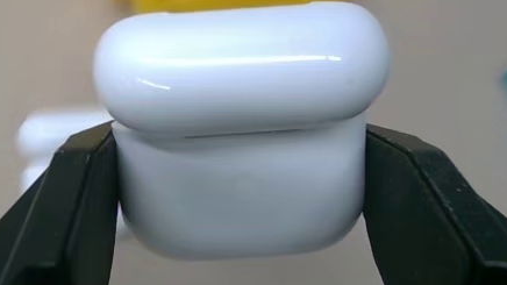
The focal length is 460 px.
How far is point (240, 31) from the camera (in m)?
0.077
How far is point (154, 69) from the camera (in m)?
0.074
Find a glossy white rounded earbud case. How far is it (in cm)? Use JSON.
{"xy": [236, 107], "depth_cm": 7.5}
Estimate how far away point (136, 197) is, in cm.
8.8
